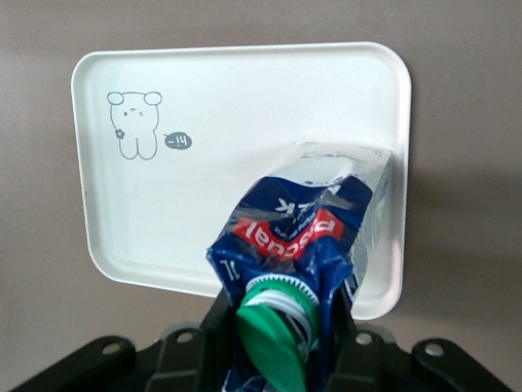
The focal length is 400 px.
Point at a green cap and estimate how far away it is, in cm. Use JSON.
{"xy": [278, 313], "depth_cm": 12.5}
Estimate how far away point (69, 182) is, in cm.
39.6
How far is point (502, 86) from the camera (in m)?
0.28
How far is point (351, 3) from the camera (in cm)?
29.4
